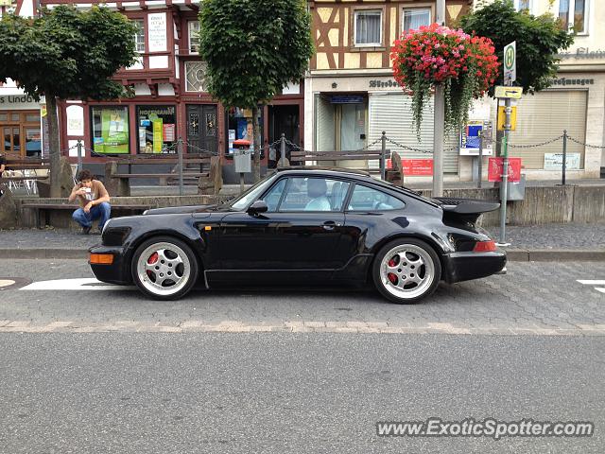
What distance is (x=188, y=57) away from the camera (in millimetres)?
22062

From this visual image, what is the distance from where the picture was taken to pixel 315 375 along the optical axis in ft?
13.9

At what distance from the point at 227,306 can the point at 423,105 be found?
5.52 metres

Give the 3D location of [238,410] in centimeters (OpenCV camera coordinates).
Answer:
(-39, 113, 367)

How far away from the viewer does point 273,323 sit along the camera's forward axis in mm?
5578

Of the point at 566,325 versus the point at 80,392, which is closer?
the point at 80,392

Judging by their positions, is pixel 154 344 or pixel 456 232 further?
pixel 456 232

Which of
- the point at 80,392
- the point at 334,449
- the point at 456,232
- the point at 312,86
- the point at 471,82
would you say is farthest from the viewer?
the point at 312,86

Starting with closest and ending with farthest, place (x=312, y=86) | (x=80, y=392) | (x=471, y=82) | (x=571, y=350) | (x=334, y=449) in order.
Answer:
(x=334, y=449) < (x=80, y=392) < (x=571, y=350) < (x=471, y=82) < (x=312, y=86)

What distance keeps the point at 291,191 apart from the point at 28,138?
21261 millimetres

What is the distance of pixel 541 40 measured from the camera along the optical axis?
1095 centimetres

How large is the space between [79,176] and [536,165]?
15710 mm

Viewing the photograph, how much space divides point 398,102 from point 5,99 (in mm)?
15763

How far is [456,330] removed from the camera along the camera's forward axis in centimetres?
538

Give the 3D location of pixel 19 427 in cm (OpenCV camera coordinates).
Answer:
(-163, 115, 343)

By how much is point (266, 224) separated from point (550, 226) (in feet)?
23.8

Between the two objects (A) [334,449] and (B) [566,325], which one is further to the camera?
(B) [566,325]

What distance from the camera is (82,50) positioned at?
1181cm

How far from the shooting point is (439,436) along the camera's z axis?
11.0 ft

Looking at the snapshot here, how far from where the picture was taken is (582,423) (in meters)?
3.51

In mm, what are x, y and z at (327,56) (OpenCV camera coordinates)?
(883, -6017, 20953)

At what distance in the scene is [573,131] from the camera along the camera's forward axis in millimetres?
20469

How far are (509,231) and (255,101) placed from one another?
5.44 meters
